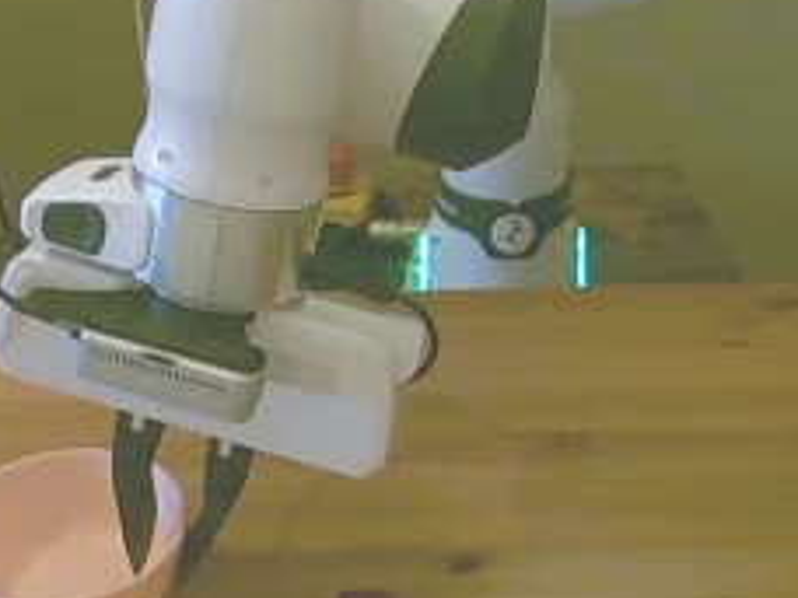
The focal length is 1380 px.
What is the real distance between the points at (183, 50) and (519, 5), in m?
0.161
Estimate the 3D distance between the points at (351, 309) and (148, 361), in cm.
9.9
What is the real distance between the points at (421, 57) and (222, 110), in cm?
11.0
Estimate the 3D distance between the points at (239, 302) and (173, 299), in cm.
3.4
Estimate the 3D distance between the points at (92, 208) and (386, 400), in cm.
15.6
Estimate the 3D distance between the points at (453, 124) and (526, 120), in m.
0.037
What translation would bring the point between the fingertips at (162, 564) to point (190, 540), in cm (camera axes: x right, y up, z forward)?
1.6, 1.5, -2.5
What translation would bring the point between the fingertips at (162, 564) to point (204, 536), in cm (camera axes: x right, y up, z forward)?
2.4, 1.7, -2.8
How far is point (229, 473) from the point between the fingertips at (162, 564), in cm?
7.8
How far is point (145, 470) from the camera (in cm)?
68.1
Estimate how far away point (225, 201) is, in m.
0.576
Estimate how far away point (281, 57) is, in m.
0.549
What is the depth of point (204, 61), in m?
0.552
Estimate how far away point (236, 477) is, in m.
0.669
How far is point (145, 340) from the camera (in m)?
0.642
